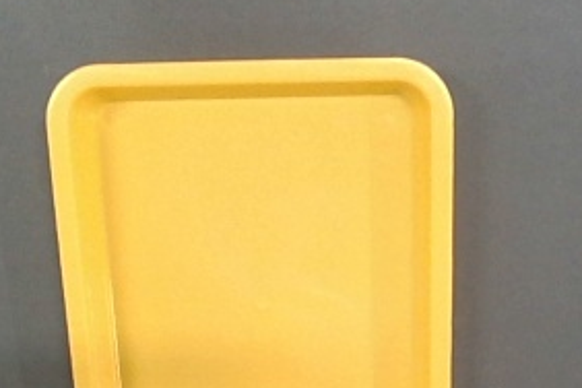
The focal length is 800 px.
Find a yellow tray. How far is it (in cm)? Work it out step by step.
Position in the image: (256, 205)
Edges: (66, 298), (450, 293)
Size in pixels = √((450 - 66)² + (298 - 293)²) = 384 px
Physical size ≈ 26.3 cm
Depth = focal length · physical size / size in pixels = 800 · 26.3 / 384 = 54.8 cm
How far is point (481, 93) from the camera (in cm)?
53.8
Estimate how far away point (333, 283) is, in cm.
57.1
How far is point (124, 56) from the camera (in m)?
0.539
